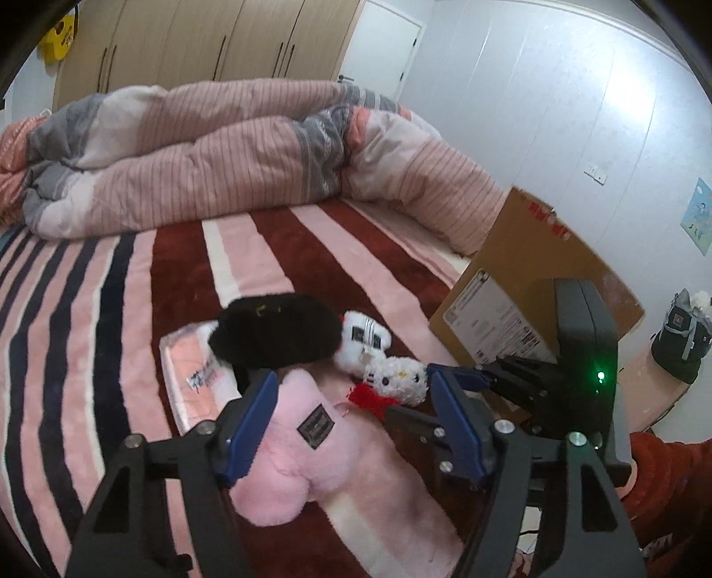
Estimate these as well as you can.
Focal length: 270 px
1. I wonder if the spot at pixel (274, 368) is further away from the camera than the spot at pixel (361, 202).
A) No
B) Yes
A)
2. Please tell me the depth of the spot at pixel (340, 504) as seen from the camera.
A) 1 inch
B) 2 inches
C) 6 inches
D) 4 inches
C)
3. distance from camera to the spot at pixel (260, 164)?
A) 15 inches
B) 26 inches
A)
4. Tell me how far into the scene the spot at pixel (571, 260) sits, measured from the camera. (Unit: inches) Round it.
6 inches
5. Work out how far the spot at pixel (265, 438) is from the camera's viewpoint.
A) 8 inches
B) 5 inches
C) 12 inches
B)
6. How far is the spot at pixel (265, 438) from the spot at pixel (361, 202)?
A) 37 inches
B) 6 inches
C) 11 inches
D) 20 inches
D)
